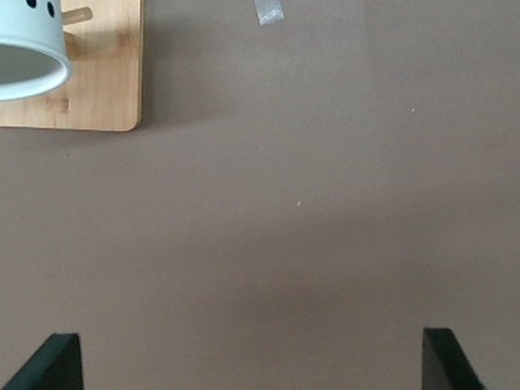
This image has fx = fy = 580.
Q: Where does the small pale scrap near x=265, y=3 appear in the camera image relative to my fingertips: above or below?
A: Above.
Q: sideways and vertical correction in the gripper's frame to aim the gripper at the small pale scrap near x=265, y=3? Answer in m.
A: 0.02 m to the left / 0.15 m up.
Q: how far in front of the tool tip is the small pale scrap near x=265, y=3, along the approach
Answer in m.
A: ~0.42 m.
